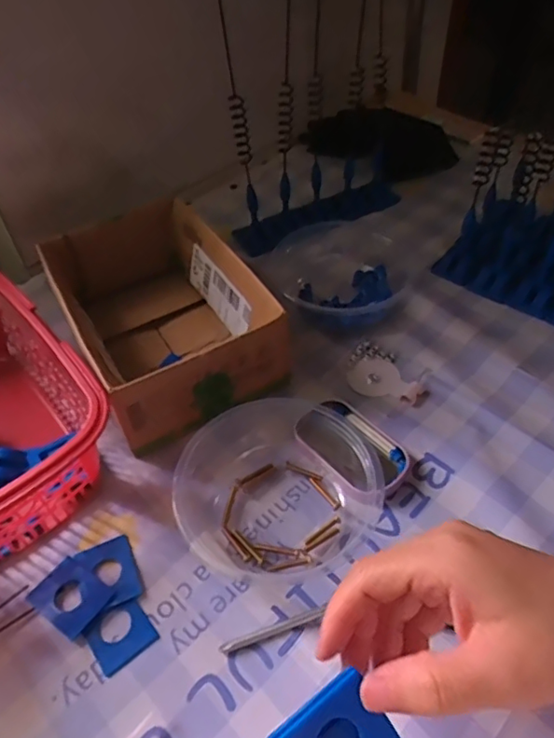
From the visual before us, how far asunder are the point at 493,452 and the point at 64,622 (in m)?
0.281

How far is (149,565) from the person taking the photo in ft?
1.082

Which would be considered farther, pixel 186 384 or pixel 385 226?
pixel 385 226

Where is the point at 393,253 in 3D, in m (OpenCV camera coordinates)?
(0.104, -0.103, 0.498)

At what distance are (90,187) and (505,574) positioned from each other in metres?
0.480

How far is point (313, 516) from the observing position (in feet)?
1.127

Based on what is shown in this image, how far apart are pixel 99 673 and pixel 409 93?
77.0cm

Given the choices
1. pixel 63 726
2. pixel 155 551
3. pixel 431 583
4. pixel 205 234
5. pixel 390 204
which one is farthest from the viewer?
pixel 390 204

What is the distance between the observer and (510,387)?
0.404 m

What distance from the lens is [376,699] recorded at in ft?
0.662

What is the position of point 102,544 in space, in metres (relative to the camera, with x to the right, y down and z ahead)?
(-0.107, 0.108, 0.342)

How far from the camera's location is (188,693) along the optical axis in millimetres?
285

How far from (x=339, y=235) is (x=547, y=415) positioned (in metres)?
0.250

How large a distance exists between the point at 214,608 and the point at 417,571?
14.1 centimetres

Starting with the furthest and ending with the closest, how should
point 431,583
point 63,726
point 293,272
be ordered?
point 293,272, point 63,726, point 431,583

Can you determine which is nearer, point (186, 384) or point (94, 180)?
point (186, 384)

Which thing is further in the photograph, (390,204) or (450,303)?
(390,204)

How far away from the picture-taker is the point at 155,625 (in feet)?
1.010

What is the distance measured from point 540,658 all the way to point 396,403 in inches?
8.48

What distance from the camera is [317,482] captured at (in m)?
0.356

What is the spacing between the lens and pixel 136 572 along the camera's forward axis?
32.7 cm

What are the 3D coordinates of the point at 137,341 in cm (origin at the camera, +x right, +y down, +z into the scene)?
(-11.5, -2.3, 45.8)

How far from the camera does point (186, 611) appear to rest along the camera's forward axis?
0.311 m
